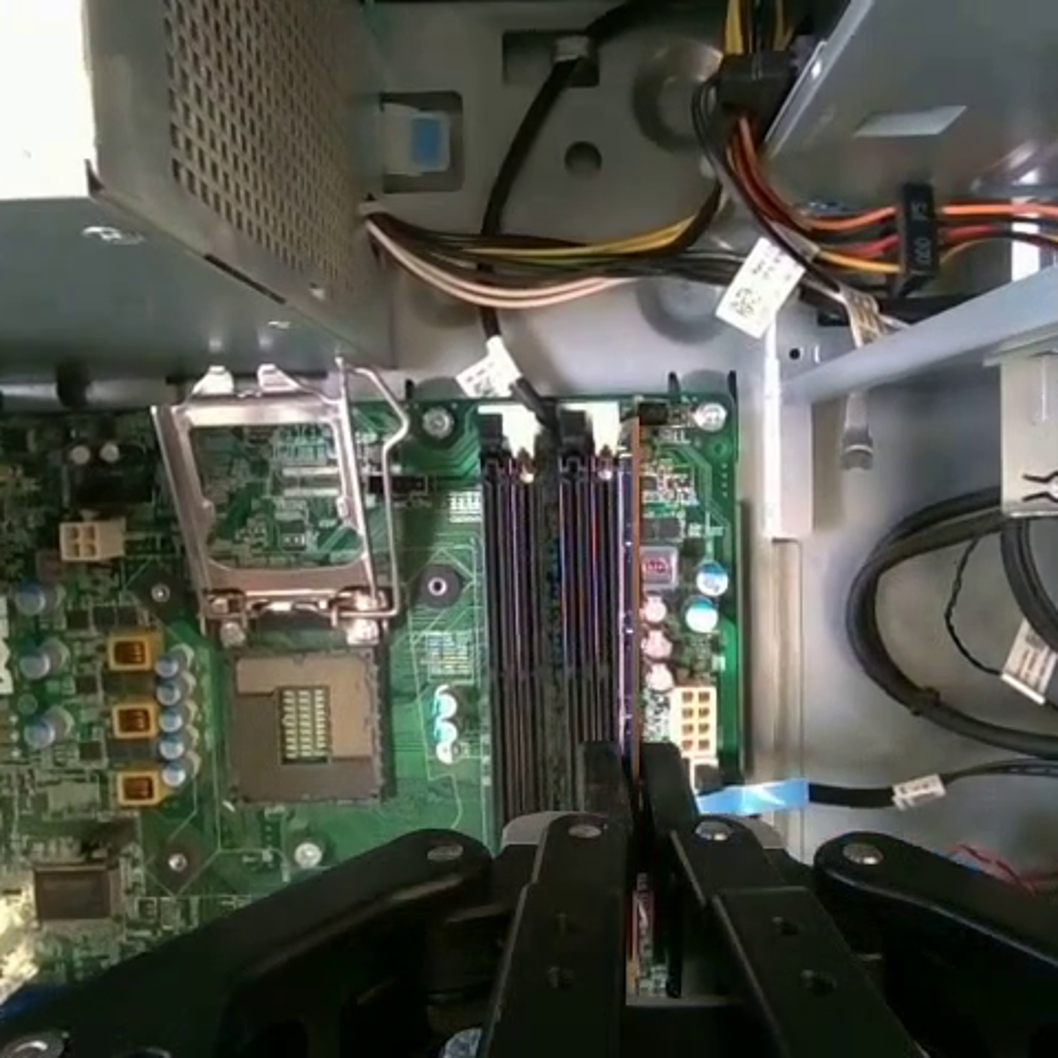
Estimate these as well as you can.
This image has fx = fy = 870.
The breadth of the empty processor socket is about 40 millimeters.
